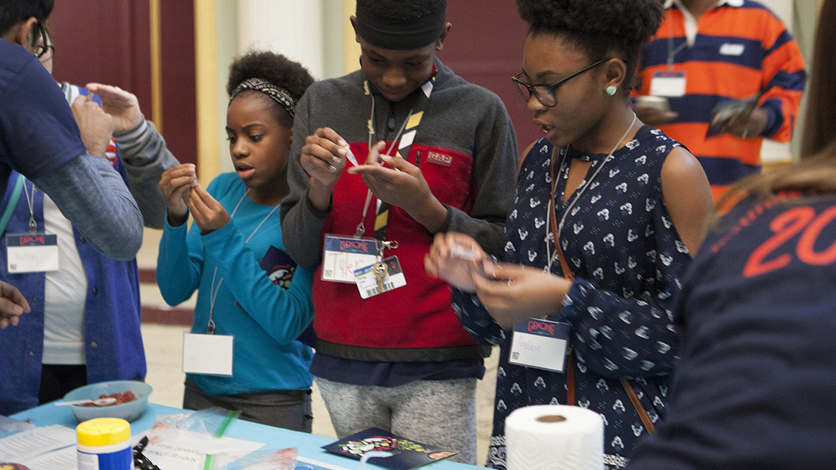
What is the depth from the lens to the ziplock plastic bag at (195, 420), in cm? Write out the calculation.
Edges: (158, 415), (229, 425)
True size parallel to the image plane ~ 15.2 cm
Size in the image = sqrt((229 - 158)**2 + (425 - 415)**2) = 72 px
Focal length ~ 840 px
Distance = focal length * true size / size in the image = 840 * 15.2 / 72 = 177.3 cm
